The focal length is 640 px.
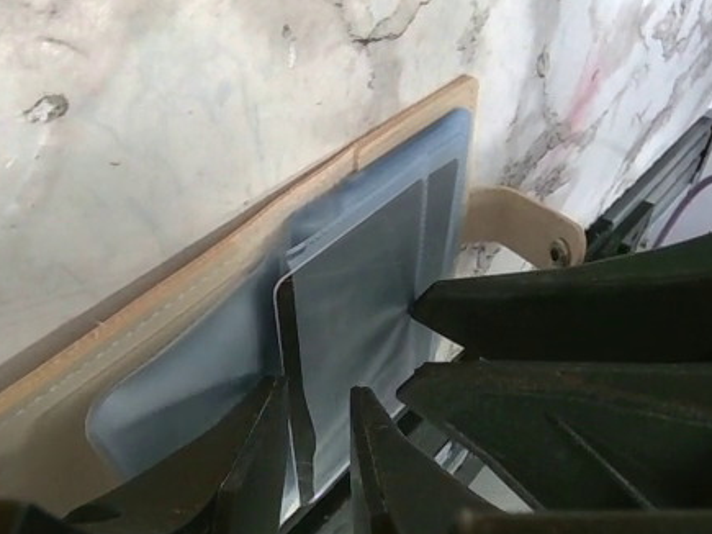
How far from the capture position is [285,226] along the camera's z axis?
5.46 inches

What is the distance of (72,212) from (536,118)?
19.4cm

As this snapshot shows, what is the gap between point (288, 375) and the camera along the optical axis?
6.16 inches

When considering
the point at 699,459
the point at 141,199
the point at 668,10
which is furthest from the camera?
the point at 668,10

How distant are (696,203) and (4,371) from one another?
0.76 metres

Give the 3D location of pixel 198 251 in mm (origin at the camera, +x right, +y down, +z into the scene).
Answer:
(-30, -3, 124)

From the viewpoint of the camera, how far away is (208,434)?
10.6 cm

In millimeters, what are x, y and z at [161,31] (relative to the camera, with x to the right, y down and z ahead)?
(-30, -36, 100)

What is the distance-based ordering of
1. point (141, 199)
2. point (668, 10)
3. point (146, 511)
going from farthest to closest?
1. point (668, 10)
2. point (141, 199)
3. point (146, 511)

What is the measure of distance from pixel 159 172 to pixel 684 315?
0.14 metres

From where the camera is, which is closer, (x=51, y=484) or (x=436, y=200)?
(x=51, y=484)

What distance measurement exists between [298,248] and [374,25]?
0.166 feet

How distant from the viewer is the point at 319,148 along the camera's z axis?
0.14 m

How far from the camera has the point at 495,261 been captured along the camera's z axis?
277 mm

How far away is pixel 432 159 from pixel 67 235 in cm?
10.2

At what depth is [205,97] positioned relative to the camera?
0.11 metres

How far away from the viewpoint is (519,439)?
156 millimetres

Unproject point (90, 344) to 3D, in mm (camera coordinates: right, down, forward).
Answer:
(-45, 13, 108)

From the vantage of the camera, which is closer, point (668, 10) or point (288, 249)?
point (288, 249)

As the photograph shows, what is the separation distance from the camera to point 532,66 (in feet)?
0.74

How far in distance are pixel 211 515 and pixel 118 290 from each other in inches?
2.02

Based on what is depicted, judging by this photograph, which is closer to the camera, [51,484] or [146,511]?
[146,511]

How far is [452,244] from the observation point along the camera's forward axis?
205 mm
